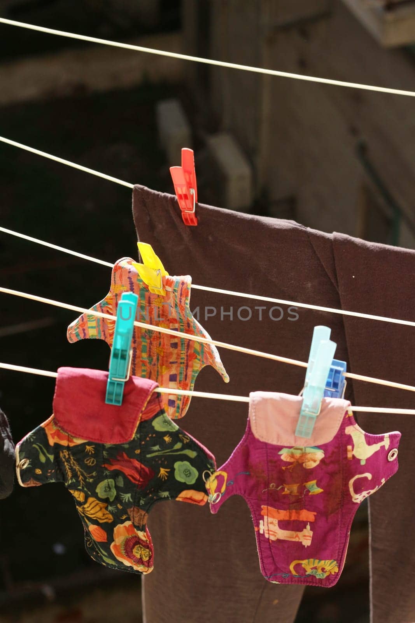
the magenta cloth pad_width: 12.2 cm
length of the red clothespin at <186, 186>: 6.4 cm
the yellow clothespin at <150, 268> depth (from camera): 89.6 cm
